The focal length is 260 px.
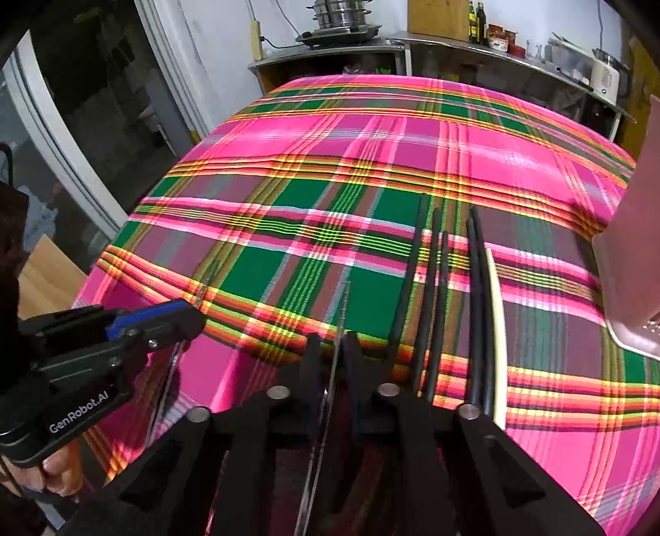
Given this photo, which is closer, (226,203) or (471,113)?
(226,203)

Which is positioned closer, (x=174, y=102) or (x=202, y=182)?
(x=202, y=182)

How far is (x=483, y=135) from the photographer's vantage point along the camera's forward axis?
21.5 centimetres

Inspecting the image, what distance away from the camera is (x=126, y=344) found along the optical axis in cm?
8.9

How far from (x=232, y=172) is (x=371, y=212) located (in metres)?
0.15

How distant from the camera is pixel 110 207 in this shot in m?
0.70

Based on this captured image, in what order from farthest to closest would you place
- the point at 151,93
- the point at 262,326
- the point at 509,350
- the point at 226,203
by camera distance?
the point at 151,93, the point at 226,203, the point at 262,326, the point at 509,350

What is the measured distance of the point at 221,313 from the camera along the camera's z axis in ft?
0.49

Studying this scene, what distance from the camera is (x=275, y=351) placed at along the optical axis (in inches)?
5.11

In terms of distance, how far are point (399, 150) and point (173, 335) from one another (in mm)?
223

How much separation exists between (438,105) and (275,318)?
32.0 centimetres

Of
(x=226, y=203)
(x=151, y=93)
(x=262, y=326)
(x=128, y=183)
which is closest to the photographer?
(x=262, y=326)

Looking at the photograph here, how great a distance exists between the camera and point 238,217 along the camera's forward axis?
0.20m

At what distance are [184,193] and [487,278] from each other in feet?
0.92

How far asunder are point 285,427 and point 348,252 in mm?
111

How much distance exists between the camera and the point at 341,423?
0.340ft

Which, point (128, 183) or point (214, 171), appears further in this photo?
point (128, 183)

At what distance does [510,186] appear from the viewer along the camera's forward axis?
0.17m

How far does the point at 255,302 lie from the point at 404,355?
0.09 meters

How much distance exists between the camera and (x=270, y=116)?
0.31 meters

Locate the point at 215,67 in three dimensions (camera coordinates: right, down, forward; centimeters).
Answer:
(-50.2, -89.9, 81.6)

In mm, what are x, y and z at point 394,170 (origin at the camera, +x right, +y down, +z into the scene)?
(52, -79, 196)

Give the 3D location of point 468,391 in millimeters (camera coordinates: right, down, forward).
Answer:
(65, 57, 100)
